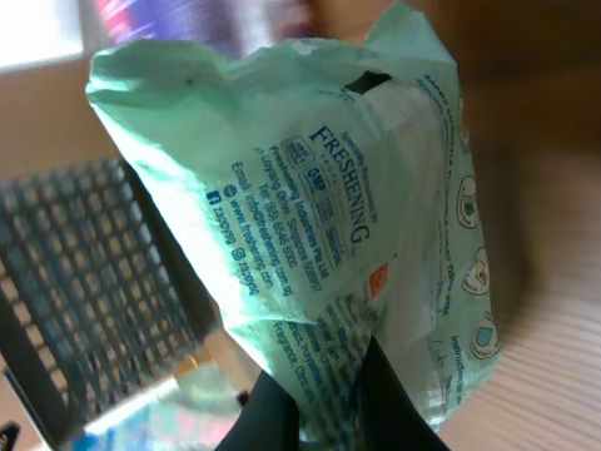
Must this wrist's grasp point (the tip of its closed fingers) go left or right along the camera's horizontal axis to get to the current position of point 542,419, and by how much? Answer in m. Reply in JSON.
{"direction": "right", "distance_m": 0.094}

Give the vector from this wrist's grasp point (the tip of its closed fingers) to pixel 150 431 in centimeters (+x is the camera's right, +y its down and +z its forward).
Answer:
(-37.6, 48.1, 93.1)

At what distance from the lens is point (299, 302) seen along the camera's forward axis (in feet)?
0.227

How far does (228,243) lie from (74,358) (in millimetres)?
636

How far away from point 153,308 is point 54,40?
605mm

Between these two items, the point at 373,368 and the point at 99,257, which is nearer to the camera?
the point at 373,368

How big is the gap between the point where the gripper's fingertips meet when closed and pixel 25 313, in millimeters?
594

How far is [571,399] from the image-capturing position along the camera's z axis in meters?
0.143

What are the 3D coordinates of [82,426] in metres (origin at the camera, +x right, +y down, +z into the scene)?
(-0.319, 0.294, 0.602)

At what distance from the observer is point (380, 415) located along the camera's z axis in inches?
2.37

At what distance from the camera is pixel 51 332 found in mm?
570

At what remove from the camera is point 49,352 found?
0.571m

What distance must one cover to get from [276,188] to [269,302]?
0.019 m

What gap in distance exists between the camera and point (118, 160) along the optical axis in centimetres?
62.0

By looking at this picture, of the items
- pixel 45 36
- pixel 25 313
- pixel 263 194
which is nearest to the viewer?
pixel 263 194

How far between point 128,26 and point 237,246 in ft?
1.074

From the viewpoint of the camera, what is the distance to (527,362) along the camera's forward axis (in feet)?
0.506

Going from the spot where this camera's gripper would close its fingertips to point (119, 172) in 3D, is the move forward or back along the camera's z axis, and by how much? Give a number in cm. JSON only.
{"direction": "forward", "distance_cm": 51.6}

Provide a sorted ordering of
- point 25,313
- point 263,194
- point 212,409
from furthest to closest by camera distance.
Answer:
point 212,409
point 25,313
point 263,194

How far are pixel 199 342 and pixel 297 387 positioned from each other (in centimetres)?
66.0

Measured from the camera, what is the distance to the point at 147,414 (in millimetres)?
1024

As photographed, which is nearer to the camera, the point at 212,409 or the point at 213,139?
the point at 213,139

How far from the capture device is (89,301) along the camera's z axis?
0.593 meters

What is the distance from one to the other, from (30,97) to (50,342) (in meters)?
0.574

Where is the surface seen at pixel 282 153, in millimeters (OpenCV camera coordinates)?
(-3, -12, 66)

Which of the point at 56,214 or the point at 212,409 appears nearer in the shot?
the point at 56,214

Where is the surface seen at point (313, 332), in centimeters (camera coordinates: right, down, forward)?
(0.2, 1.9, 7.1)
